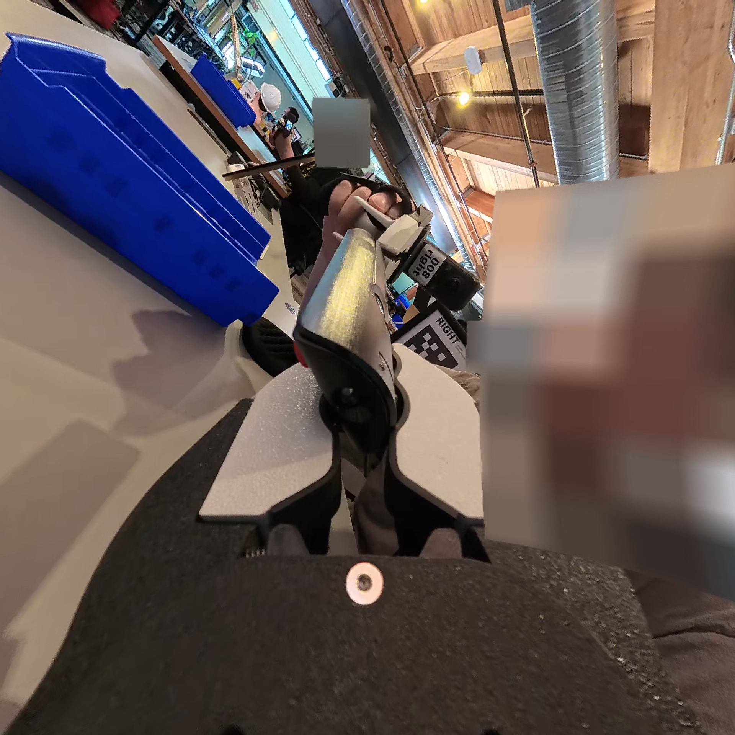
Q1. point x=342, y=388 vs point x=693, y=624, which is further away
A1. point x=693, y=624

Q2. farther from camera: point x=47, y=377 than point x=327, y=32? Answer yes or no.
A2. no

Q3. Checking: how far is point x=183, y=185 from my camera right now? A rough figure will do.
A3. roughly 48 centimetres

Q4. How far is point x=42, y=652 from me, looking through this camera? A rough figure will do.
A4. roughly 14 centimetres

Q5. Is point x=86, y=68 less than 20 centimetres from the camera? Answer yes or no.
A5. no

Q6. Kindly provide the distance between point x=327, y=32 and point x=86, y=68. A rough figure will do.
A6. roughly 618 centimetres

